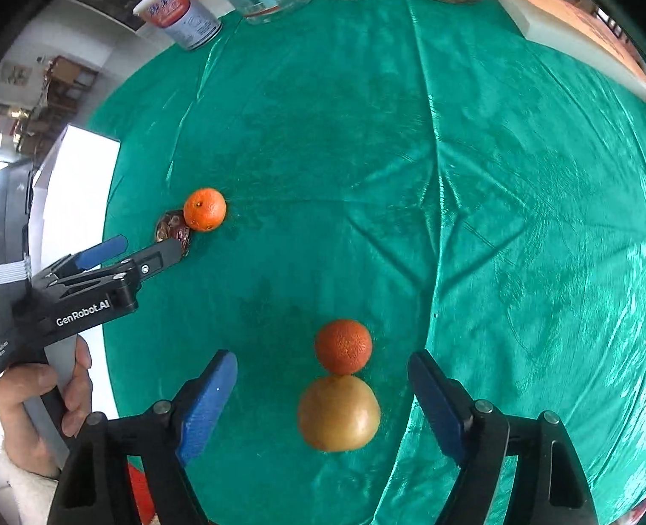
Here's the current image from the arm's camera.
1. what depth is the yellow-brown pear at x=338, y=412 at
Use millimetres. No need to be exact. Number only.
114
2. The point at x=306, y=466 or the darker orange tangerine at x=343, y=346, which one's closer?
darker orange tangerine at x=343, y=346
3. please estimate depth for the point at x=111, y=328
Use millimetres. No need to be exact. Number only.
249
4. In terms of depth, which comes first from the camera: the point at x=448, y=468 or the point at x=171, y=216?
point at x=448, y=468
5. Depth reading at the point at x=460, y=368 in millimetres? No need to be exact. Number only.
134
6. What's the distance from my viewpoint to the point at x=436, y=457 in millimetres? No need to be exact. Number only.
131
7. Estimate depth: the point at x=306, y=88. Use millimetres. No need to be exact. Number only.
177
